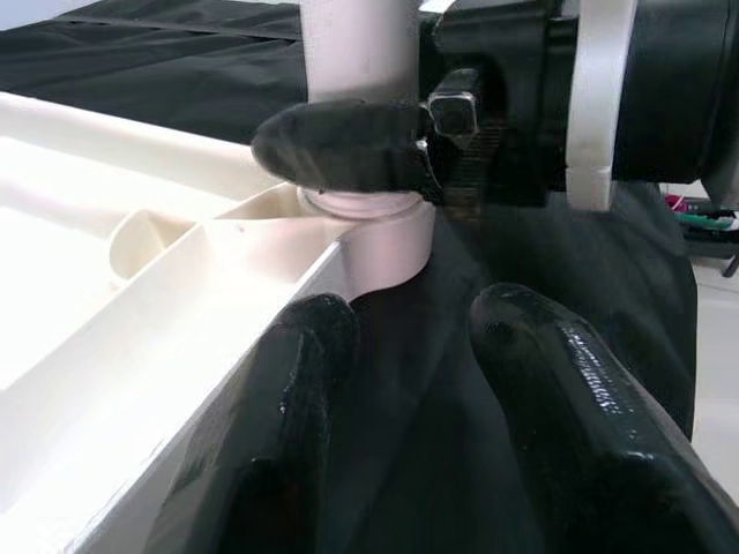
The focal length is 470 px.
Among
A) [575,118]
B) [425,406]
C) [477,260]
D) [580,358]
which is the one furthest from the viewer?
[477,260]

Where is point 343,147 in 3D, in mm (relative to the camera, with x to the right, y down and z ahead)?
(-7, -31, 115)

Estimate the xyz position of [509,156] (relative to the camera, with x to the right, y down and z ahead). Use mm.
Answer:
(32, -28, 111)

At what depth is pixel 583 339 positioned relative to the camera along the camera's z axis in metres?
0.070

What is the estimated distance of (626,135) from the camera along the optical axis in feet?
0.337

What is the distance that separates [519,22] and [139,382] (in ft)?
0.455

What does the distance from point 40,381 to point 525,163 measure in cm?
12.8

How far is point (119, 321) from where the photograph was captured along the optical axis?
0.132 meters

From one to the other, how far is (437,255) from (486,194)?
0.083m

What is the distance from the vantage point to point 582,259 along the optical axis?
0.190 m

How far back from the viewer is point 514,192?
0.380 feet

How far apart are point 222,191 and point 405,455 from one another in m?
0.134

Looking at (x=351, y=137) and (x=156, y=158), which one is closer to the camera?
(x=351, y=137)

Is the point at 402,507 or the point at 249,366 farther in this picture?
the point at 402,507

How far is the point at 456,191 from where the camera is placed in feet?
0.362

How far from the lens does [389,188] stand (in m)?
0.118

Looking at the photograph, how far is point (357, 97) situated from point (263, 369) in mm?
92

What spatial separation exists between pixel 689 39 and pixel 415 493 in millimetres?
117

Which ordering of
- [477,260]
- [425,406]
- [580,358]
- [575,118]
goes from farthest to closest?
[477,260] → [425,406] → [575,118] → [580,358]

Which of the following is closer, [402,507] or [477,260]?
[402,507]

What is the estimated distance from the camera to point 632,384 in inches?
2.48

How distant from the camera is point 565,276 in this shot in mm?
183

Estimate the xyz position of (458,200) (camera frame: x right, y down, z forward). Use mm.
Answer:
(20, -18, 110)
